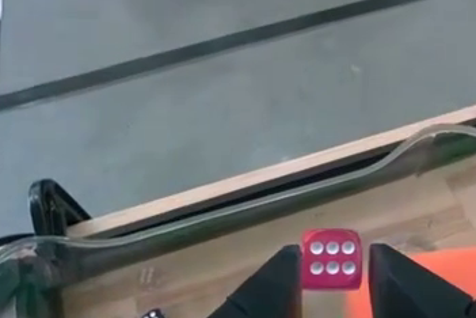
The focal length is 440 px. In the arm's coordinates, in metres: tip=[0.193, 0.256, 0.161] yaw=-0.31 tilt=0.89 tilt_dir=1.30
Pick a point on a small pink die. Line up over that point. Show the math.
Small pink die: at (331, 258)
Where the gripper would land: (338, 259)
Offset right in the image ≈ -0.002 m
Offset up in the image ≈ -0.002 m
Image right, in the arm's axes = (cos(yaw), sin(yaw)) = (cos(-0.31), sin(-0.31)) = (0.952, -0.305)
Image up, in the arm's axes = (-sin(yaw), cos(yaw)) = (0.305, 0.952)
Move = offset right * image right + offset up * image up = -0.002 * (0.952, -0.305) + (-0.002) * (0.305, 0.952) = (-0.003, -0.001) m
Goal = tip + move = (0.193, 0.256) + (-0.003, -0.001) = (0.190, 0.255) m
Distance to move = sqrt((-0.003)^2 + (-0.001)^2) = 0.003 m
Lined up to begin with (within 0.02 m)? 0.003 < 0.02, so yes
